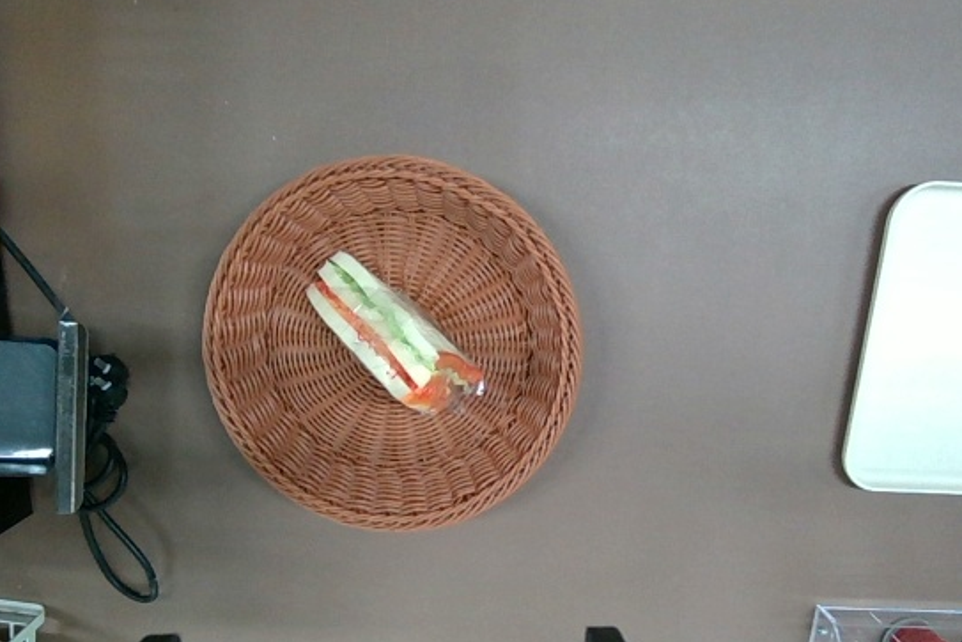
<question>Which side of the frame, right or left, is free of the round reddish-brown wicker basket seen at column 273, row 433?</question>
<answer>Right</answer>
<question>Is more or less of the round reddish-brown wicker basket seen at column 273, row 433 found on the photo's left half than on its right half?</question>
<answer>More</answer>
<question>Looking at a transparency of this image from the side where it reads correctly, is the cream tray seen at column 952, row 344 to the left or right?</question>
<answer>Right</answer>
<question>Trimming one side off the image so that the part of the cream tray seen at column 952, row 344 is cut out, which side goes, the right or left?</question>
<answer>Right</answer>
